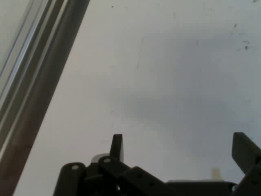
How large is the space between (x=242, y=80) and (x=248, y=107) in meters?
0.037

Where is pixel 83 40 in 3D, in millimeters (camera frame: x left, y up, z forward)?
(87, 105, 455)

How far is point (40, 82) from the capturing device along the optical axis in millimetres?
496

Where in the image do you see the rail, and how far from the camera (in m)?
(37, 94), 0.491 m

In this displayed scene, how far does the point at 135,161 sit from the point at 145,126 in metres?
0.050

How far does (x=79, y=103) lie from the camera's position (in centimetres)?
41.7

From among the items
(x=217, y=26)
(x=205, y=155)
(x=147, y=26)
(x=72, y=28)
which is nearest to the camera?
(x=205, y=155)

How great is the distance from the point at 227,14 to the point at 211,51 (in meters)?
0.059

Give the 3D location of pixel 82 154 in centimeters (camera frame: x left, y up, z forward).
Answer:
(7.5, -8.7, 38.5)

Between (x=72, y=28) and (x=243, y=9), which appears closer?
(x=243, y=9)

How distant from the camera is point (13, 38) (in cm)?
54.6

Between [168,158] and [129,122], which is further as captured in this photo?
[129,122]

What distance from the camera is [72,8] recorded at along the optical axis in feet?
1.650

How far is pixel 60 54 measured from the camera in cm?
49.5

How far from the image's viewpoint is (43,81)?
494 millimetres

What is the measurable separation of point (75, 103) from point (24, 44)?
0.625 ft

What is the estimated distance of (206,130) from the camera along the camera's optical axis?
0.311 metres

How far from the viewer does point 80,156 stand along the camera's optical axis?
0.386 meters
